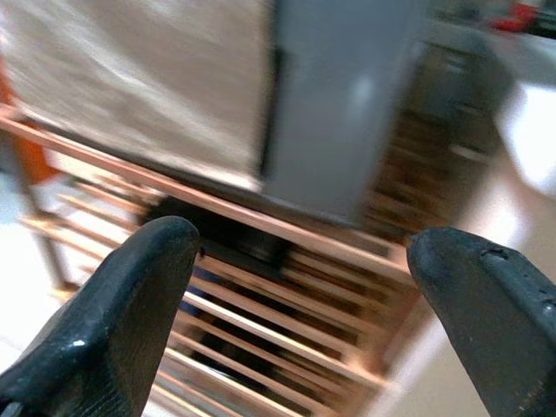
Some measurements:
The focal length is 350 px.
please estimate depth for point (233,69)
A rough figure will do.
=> 318mm.
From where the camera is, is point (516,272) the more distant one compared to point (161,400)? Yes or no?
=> No.
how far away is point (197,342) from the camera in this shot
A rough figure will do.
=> 693mm.
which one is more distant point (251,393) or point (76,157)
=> Point (251,393).
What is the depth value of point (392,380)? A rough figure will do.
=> 410mm.
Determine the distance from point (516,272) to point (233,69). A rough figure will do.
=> 299mm.
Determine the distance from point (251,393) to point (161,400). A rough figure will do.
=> 266mm.
